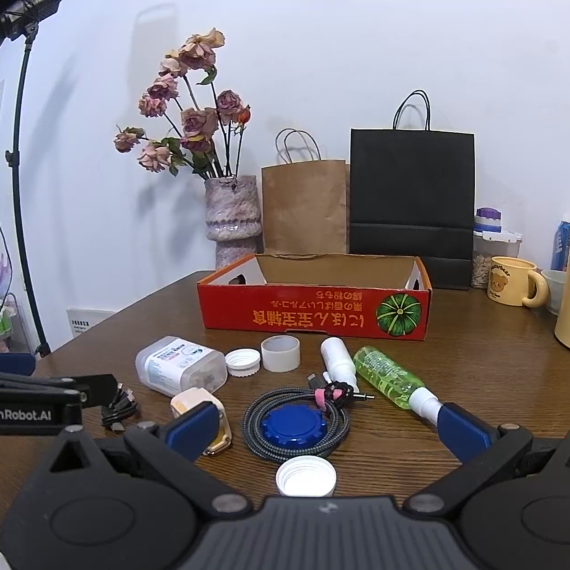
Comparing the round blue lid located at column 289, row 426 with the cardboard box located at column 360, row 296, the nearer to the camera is the round blue lid.
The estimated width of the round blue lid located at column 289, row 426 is 53 mm.
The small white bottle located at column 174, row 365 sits 305 mm from the camera.
